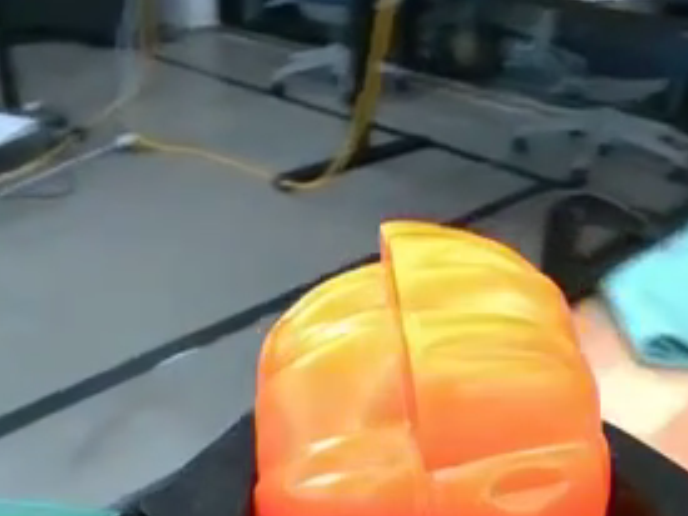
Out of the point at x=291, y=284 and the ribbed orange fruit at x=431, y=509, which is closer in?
Between the ribbed orange fruit at x=431, y=509 and the point at x=291, y=284, the nearer to the camera turns out to be the ribbed orange fruit at x=431, y=509.
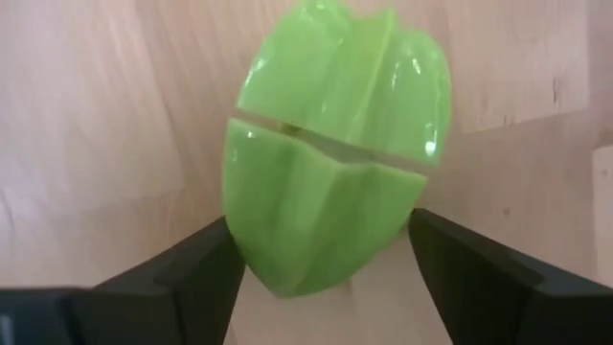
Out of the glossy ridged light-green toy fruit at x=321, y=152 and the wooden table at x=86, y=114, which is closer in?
Between the wooden table at x=86, y=114 and the glossy ridged light-green toy fruit at x=321, y=152, the nearer to the camera turns out to be the glossy ridged light-green toy fruit.
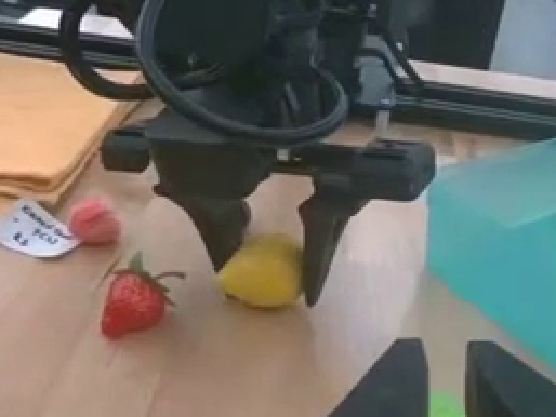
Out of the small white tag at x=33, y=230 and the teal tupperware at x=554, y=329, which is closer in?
Between the teal tupperware at x=554, y=329 and the small white tag at x=33, y=230, the nearer to the camera turns out to be the teal tupperware.
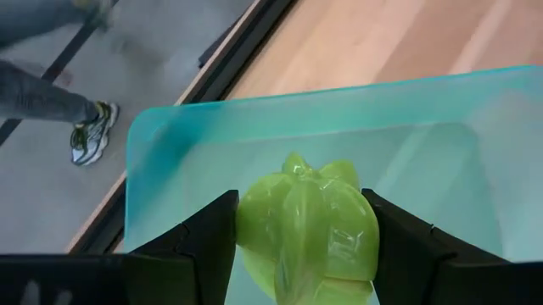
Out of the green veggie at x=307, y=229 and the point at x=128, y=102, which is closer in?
Between the point at x=128, y=102 and the green veggie at x=307, y=229, the nearer to the camera turns out to be the green veggie at x=307, y=229.
